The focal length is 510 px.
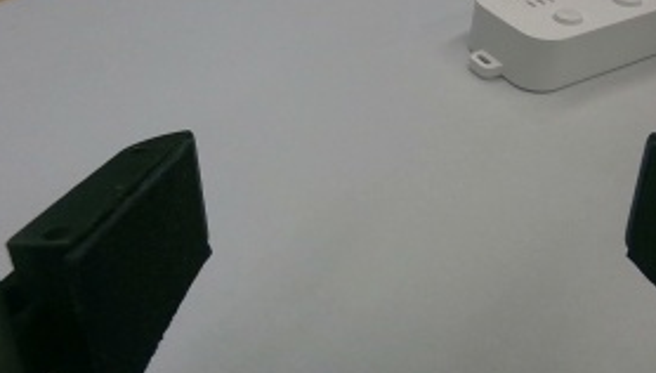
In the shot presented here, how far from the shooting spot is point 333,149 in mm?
249

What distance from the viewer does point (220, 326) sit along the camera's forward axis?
0.611 ft

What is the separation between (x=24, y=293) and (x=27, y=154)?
0.233m

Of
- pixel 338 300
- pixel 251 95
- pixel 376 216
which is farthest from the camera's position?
pixel 251 95

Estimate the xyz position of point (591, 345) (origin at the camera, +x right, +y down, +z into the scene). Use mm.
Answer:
(87, 53, 162)

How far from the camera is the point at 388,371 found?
166 mm

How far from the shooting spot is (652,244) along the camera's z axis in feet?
0.289

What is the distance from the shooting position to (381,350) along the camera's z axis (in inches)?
6.75

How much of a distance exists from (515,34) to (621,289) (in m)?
0.141

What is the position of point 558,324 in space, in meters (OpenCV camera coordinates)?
(0.079, 0.047, 0.169)

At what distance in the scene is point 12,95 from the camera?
1.032 ft

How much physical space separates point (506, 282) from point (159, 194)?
0.139m

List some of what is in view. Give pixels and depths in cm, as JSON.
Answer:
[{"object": "strip", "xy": [628, 5], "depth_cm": 25.9}]

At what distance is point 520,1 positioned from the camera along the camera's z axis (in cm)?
27.4

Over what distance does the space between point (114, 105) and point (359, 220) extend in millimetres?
167

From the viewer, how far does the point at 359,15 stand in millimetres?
349

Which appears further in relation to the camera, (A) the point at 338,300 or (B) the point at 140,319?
(A) the point at 338,300

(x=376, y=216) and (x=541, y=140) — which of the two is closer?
(x=376, y=216)
